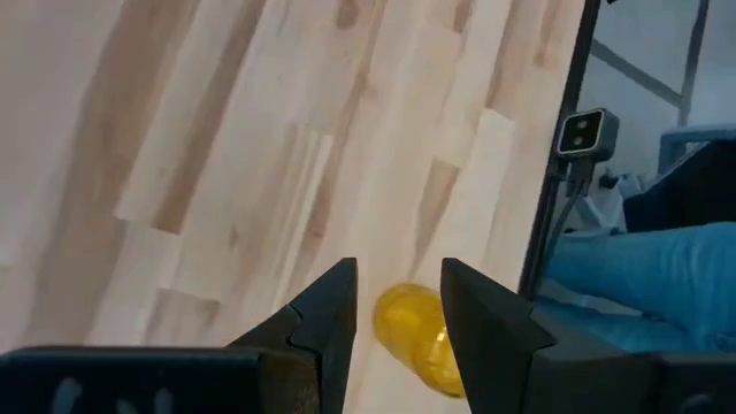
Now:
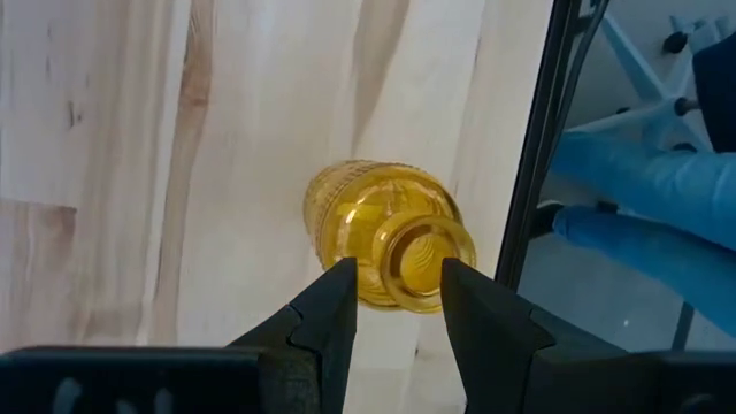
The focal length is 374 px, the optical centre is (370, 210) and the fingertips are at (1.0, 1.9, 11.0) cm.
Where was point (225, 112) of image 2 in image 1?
[334, 242]
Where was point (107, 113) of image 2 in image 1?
[256, 238]
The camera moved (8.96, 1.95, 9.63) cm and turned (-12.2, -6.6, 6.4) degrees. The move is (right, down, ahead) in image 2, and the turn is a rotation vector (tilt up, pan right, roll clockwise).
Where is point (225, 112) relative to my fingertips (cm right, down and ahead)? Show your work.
Match in image 1: (334, 242)
Lens distortion: small
Corrected for the turn = (334, 242) rotated by (12.2, 6.6, -6.4) degrees = (377, 164)
Disparity in x = 377 - 225 = 152 px
Pixels from centre = 377 - 370 = 7 px
Depth = (focal length * move right - pixels from centre * move ahead) / disparity = (374 * 8.96 - 7 * 9.63) / 152 = (3351.04 - 67.41) / 152 = 3283.63 / 152 = 21.6 cm
Right of the camera = (x - centre x) * depth / focal length = (225 - 370) * 21.6 / 374 = -8.4 cm
Down from the camera = (y - centre y) * depth / focal length = (112 - 210) * 21.6 / 374 = -5.7 cm
Offset = (right, down, depth) - fingertips = (-8.4, -5.7, 21.6) - (1.0, 1.9, 11.0) = (-9.4, -7.6, 10.6) cm
Would closing now pinch that exact spot? no
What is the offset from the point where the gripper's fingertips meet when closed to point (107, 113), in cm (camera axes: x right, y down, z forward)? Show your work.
Match in image 1: (256, 238)
Lens distortion: small
Corrected for the turn = (256, 238) rotated by (12.2, 6.6, -6.4) degrees = (301, 168)
Disparity in x = 301 - 107 = 194 px
Pixels from centre = 301 - 370 = -69 px
Depth = (focal length * move right - pixels from centre * move ahead) / disparity = (374 * 8.96 - (-69) * 9.63) / 194 = (3351.04 - (-664.47)) / 194 = 4015.51 / 194 = 20.7 cm
Right of the camera ≈ -14.8 cm
Down from the camera ≈ -5.5 cm
Offset = (right, down, depth) - fingertips = (-14.8, -5.5, 20.7) - (1.0, 1.9, 11.0) = (-15.8, -7.4, 9.7) cm
Would closing now pinch that exact spot? no
